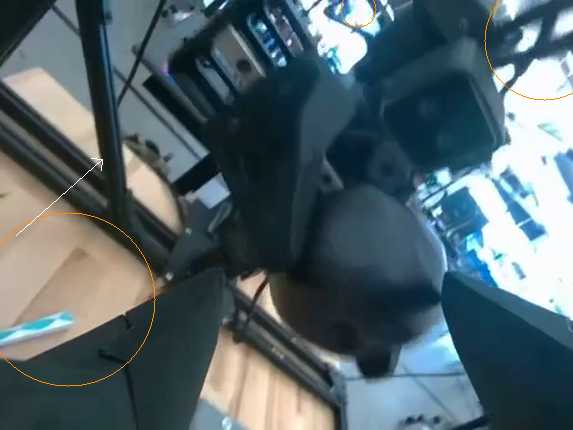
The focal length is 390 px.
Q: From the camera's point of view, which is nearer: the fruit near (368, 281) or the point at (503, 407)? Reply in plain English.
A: Should be the point at (503, 407).
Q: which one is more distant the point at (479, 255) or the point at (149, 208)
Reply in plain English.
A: It would be the point at (479, 255).
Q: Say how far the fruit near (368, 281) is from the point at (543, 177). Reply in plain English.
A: About 5.063 metres, straight-line.
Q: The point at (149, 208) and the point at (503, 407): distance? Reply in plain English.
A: My estimate is 0.581 metres.
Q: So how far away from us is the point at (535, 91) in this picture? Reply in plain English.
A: Approximately 4.074 metres.
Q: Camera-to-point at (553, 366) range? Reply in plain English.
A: 0.063 metres or so.
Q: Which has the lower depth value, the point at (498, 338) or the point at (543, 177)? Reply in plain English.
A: The point at (498, 338), I think.
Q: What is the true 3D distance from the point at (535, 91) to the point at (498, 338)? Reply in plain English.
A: I get 5.006 metres.
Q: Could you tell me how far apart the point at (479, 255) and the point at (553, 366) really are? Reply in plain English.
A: Close to 5.130 metres.
